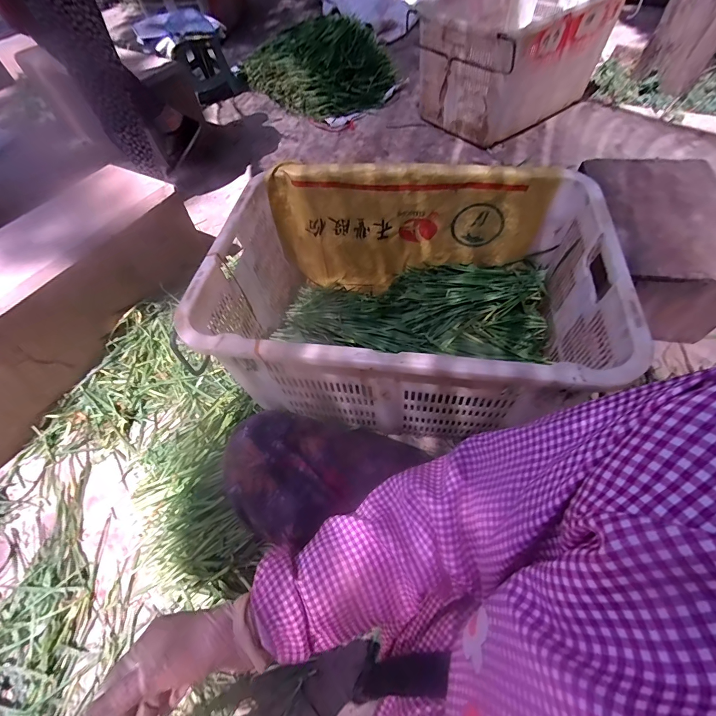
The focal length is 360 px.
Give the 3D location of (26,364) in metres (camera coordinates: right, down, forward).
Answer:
(-0.788, 0.016, 0.857)

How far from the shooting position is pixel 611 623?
0.472ft

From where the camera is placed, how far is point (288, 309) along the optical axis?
0.90m

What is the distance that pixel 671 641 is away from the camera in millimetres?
127

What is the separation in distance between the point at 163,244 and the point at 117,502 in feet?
2.17

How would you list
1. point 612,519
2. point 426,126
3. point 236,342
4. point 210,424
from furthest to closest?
point 426,126 → point 210,424 → point 236,342 → point 612,519

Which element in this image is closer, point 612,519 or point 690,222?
point 612,519

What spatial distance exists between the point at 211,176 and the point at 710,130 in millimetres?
2001

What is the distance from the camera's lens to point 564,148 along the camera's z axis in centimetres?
132.5

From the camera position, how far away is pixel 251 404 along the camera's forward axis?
2.717 ft

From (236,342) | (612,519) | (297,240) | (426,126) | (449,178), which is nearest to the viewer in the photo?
(612,519)

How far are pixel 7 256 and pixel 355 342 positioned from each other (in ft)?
2.54

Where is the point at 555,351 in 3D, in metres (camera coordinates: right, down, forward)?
(0.390, -0.012, 0.711)

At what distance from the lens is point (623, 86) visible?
1.47m

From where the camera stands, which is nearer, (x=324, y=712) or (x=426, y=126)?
(x=324, y=712)

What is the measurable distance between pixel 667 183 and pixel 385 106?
118.7 centimetres

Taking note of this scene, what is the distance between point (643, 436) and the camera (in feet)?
0.49

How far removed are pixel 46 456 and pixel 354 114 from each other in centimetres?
165.3

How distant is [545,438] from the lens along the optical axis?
255 millimetres

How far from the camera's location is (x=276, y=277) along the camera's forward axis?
0.88 meters

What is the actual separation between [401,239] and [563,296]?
1.206 ft

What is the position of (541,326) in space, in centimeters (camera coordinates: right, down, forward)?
(38.2, -6.6, 75.0)

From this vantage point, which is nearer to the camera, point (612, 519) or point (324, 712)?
point (612, 519)
